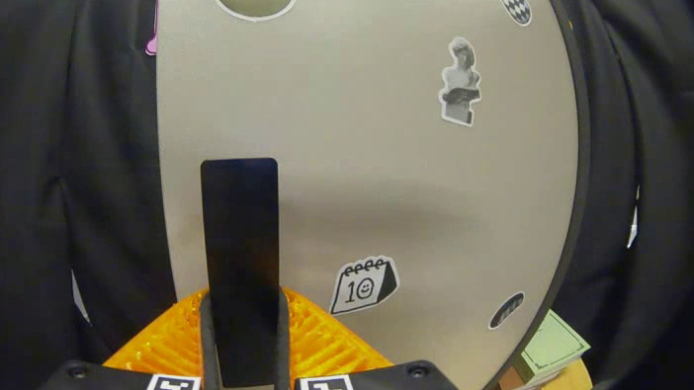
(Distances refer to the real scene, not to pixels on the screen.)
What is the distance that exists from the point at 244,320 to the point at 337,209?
7.5 centimetres

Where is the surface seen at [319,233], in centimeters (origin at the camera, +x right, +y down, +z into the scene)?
(-1.3, 2.2, 15.8)

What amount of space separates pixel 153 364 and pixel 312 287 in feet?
0.312

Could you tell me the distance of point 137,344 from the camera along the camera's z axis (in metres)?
0.081

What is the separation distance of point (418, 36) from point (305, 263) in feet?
0.518

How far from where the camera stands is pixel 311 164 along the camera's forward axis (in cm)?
15.0

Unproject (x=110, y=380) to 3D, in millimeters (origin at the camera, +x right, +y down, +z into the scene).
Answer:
(-58, 65, 56)

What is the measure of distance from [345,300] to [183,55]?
0.168m

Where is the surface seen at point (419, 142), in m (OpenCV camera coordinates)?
(0.042, -0.032, 0.173)

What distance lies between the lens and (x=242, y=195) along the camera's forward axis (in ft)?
0.376

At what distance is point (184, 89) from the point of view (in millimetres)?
120

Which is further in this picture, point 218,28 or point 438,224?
point 438,224

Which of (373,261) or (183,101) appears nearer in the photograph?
(183,101)

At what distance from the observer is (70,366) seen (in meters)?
0.053

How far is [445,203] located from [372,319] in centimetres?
8.8

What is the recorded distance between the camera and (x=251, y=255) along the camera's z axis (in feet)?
0.392

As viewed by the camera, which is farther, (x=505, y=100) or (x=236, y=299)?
(x=505, y=100)

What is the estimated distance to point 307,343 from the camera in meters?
0.103

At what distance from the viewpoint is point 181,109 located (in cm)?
12.1

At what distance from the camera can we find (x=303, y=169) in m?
0.149

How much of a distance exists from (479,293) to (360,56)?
20.2 cm
